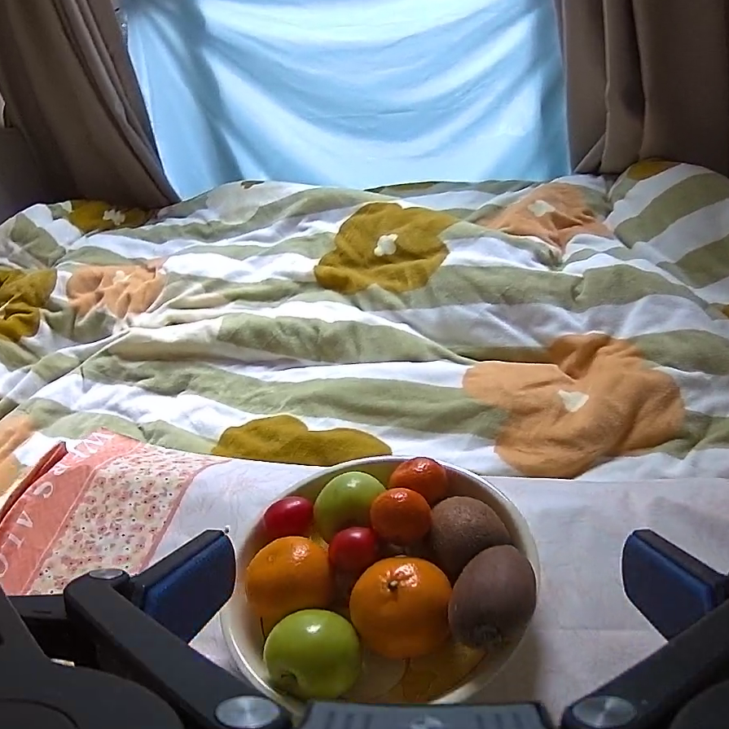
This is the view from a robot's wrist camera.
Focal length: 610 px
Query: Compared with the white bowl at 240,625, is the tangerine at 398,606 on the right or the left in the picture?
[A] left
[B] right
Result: [B]
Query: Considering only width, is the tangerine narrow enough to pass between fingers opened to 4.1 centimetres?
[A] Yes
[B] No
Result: [B]
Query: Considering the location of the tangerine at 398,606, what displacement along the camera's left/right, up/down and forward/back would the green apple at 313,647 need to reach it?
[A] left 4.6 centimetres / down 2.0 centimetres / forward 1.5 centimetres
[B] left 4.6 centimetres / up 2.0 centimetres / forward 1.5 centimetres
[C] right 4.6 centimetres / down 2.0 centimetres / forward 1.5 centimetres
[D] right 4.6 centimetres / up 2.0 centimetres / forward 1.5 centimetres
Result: [D]
